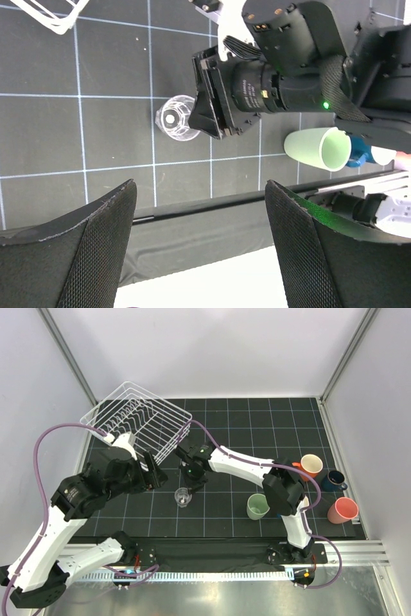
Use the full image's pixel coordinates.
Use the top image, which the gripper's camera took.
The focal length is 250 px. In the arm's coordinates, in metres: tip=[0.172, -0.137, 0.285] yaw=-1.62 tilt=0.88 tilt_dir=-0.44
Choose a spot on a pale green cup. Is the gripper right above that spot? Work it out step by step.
Pale green cup: at (319, 149)
Going straight down, the gripper lands at: (129, 154)
Gap right in the picture ≈ 0.296 m
Gap up in the picture ≈ 0.006 m
Picture right, in the arm's axes = (cos(yaw), sin(yaw)) = (cos(-1.62), sin(-1.62)) = (-0.049, -0.999)
Picture up, in the arm's axes = (-sin(yaw), cos(yaw)) = (0.999, -0.049)
Move = gap right · picture right + gap up · picture up = 0.296 · (-0.049, -0.999) + 0.006 · (0.999, -0.049) = (-0.009, -0.296) m
Goal = tip + move = (0.172, -0.137) + (-0.009, -0.296) = (0.163, -0.433) m
Distance to move = √((-0.009)² + (-0.296)²) = 0.296 m
Lined up (within 0.02 m)? 0.296 ≥ 0.02, so no
